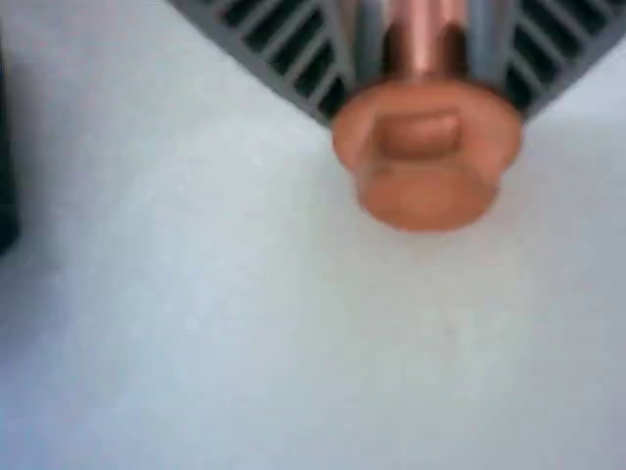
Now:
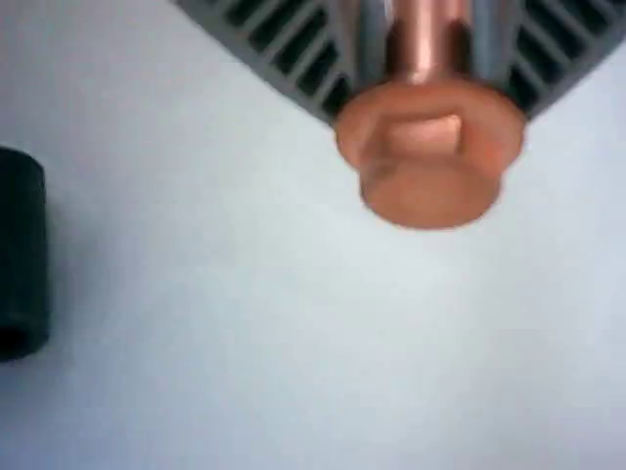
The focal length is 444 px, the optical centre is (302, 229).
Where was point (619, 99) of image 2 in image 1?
out of view
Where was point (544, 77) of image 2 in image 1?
on the gripper
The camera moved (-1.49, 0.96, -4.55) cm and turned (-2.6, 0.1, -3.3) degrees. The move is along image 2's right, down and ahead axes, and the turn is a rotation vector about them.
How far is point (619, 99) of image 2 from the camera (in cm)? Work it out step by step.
In image 1: out of view, so can't triangulate
Estimated depth: about 14.6 cm
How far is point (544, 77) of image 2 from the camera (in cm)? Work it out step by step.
In image 1: it moves with the camera, so can't triangulate
Estimated depth: about 7.1 cm
